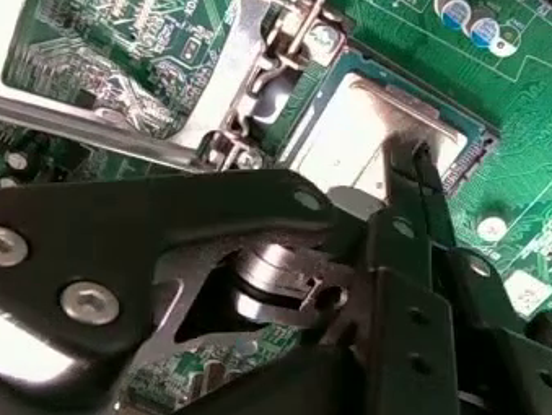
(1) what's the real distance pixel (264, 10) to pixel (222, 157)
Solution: ~38 mm
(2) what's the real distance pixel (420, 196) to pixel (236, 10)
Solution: ~55 mm
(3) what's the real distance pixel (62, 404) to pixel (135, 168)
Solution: ~104 mm
